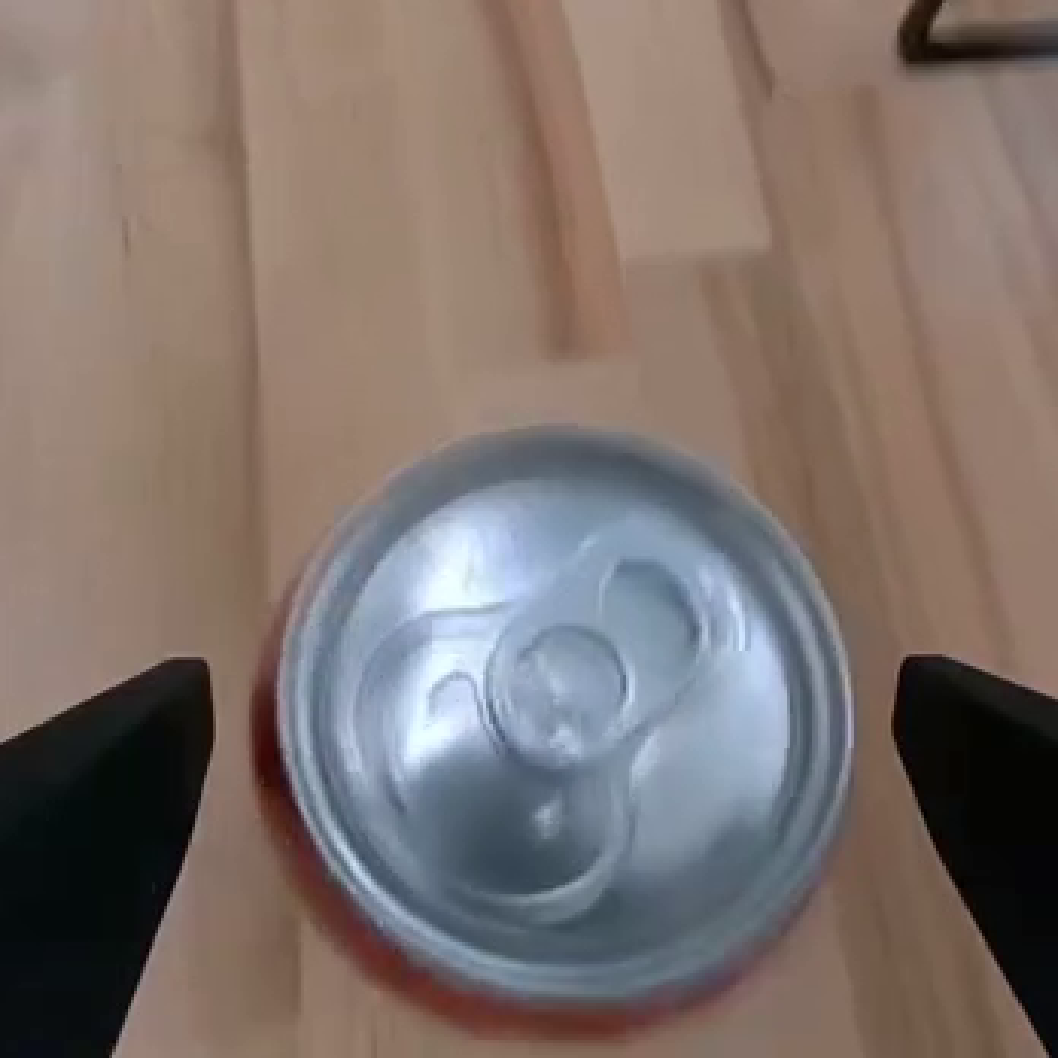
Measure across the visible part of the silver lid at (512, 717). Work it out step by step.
Real span ≈ 5.3 cm
Edge pixels: (278, 717), (852, 717)
Apparent span = 852 − 278 = 574 px
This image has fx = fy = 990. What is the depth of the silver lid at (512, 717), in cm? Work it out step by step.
Depth = focal length × real span ÷ apparent span = 990 × 5.3 ÷ 574 = 9.1 cm
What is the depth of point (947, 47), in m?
0.280
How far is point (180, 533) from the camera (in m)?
0.225
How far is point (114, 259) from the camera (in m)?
0.248
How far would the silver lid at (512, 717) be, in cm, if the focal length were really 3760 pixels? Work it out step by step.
Depth = focal length × real span ÷ apparent span = 3760 × 5.3 ÷ 574 = 34.7 cm
